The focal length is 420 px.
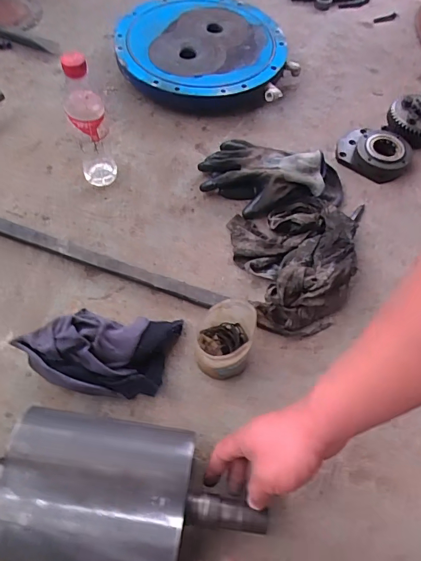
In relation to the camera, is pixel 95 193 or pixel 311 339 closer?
pixel 311 339

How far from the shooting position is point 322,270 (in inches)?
23.31

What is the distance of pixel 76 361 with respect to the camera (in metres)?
0.53

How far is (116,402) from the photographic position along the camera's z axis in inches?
21.67

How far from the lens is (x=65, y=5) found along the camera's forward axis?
1.12 meters

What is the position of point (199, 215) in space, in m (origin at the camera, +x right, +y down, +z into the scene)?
(-0.020, -0.114, 0.724)

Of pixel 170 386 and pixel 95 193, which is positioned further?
pixel 95 193

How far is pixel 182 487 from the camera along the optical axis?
43.5 cm

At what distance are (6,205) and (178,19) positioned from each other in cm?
63.0

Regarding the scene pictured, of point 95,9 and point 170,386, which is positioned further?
point 95,9

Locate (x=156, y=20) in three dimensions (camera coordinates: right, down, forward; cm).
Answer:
(-12.9, -62.3, 99.1)

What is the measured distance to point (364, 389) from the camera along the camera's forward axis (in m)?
0.35

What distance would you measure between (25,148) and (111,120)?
0.18 meters

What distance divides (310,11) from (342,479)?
3.890 ft

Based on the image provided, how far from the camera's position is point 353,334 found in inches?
24.32

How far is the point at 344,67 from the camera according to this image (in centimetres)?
97.0

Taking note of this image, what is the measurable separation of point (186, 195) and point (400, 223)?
379 mm

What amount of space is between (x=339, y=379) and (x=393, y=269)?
0.39 metres

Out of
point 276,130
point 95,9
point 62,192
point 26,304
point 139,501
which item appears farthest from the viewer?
point 95,9

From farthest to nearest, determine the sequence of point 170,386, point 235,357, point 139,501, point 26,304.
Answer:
point 26,304, point 170,386, point 235,357, point 139,501

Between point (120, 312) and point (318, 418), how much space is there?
1.151ft

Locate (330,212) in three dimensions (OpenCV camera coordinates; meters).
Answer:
(0.193, -0.110, 0.669)

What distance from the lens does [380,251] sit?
0.70 metres
